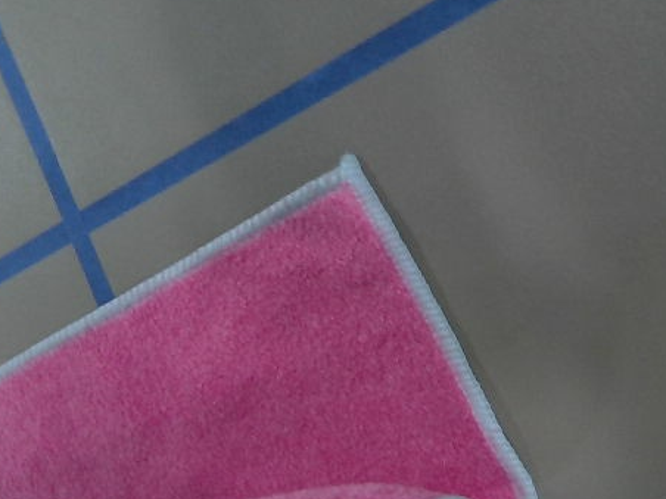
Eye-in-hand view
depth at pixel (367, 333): 24 centimetres
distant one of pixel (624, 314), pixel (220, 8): pixel (220, 8)
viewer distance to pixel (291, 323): 25 centimetres
